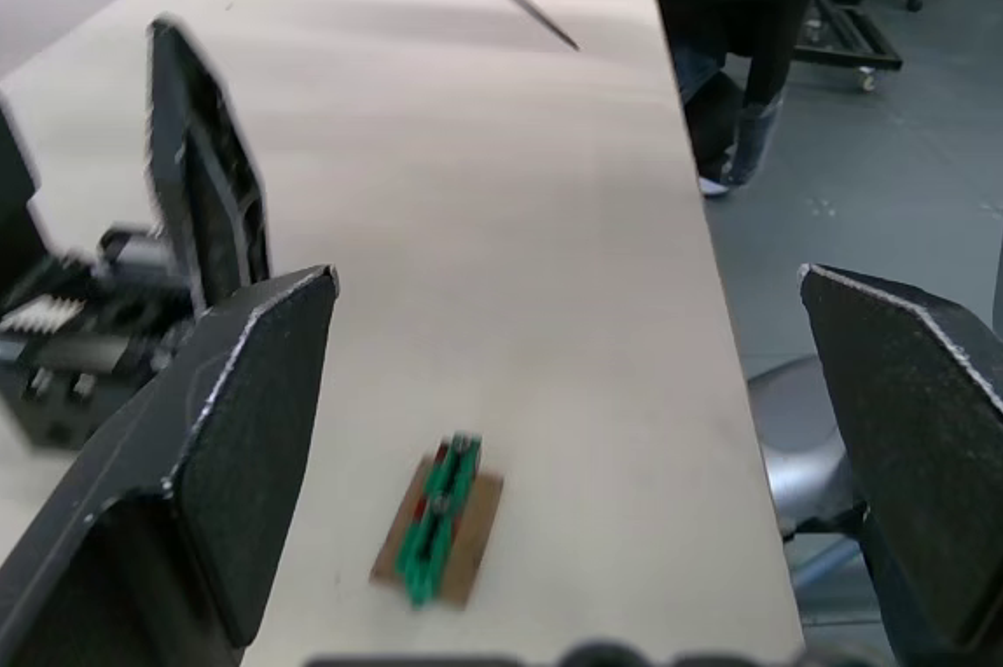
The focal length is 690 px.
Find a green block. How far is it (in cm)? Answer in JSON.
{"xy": [441, 515], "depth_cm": 19.3}
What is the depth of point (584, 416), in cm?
24.0
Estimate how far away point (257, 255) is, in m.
0.17
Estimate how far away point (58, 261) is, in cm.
17.9
